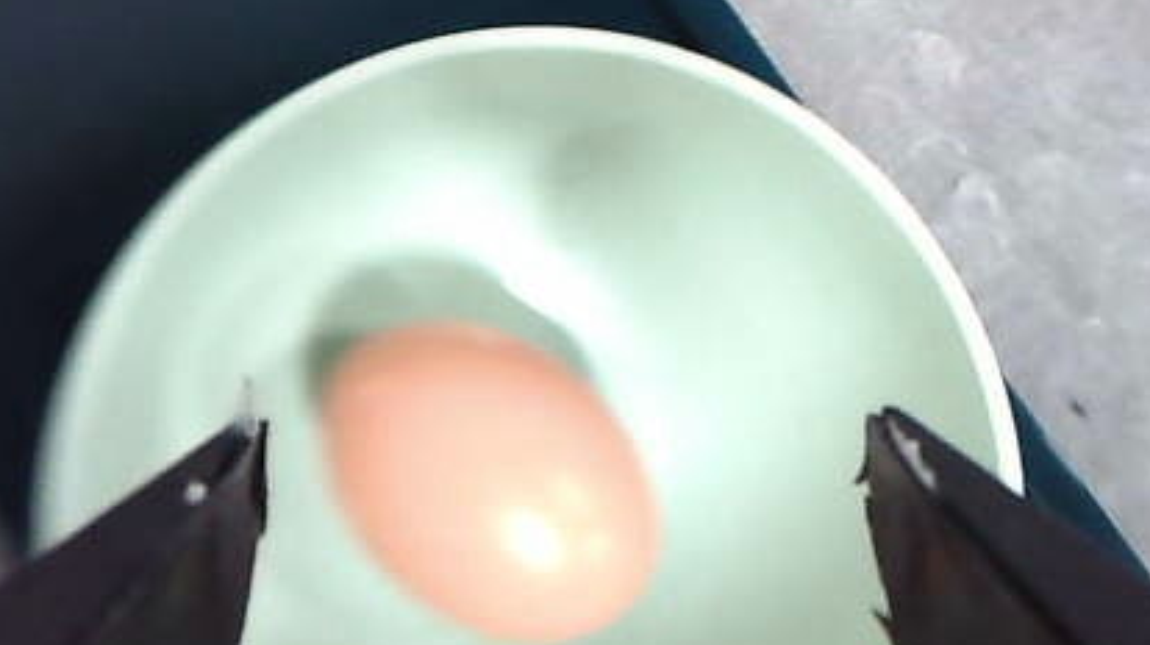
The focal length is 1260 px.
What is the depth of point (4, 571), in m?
0.221
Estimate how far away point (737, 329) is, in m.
0.233
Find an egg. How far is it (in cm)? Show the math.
Pixel: (493, 482)
Opposite edges: (381, 335), (599, 626)
Size in the image = √((599 − 381)² + (626 − 335)²) = 364 px
True size ≈ 6.3 cm
Distance = focal length × true size / size in the image = 1260 × 6.3 / 364 = 21.8 cm
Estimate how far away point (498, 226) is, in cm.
24.0
